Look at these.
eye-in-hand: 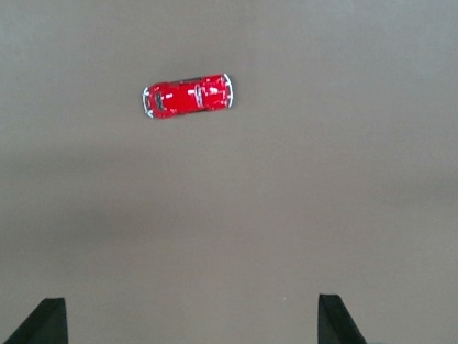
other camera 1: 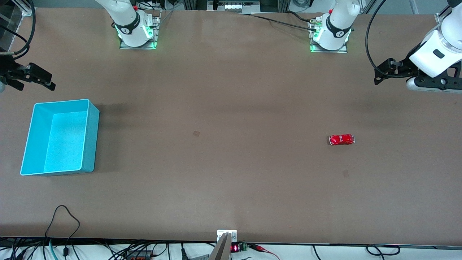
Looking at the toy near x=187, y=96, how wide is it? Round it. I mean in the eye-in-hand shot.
4 centimeters
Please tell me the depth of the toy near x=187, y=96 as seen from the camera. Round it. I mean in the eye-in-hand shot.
54 centimeters
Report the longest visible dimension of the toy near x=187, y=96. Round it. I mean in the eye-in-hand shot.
12 centimeters
